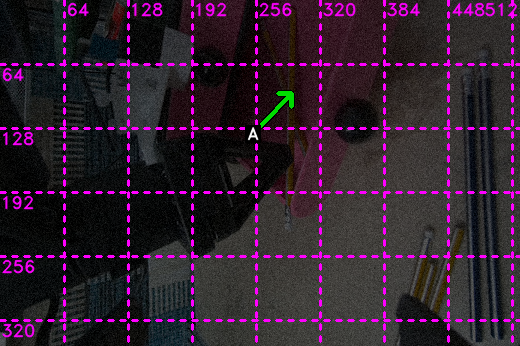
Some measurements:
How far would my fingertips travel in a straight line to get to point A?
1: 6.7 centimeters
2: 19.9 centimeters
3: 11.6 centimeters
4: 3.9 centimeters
2: 19.9 centimeters
